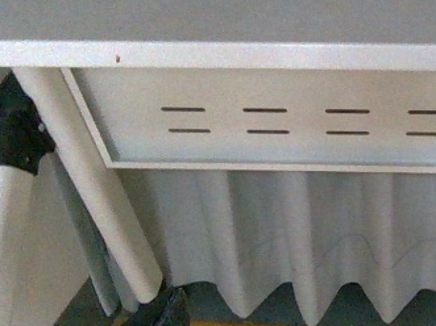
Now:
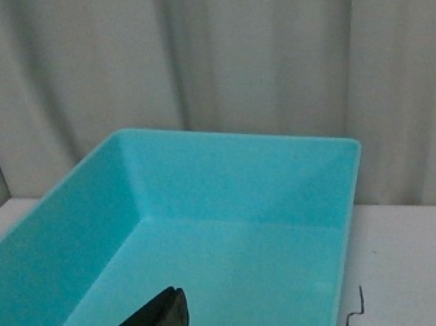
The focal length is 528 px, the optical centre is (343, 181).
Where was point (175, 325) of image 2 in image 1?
on the gripper
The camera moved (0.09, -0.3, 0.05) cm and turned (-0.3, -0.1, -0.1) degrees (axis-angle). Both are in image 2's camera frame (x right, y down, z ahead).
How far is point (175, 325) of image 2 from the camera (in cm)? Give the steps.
Match in image 1: it moves with the camera, so can't triangulate
Depth by eye ≈ 9.4 cm
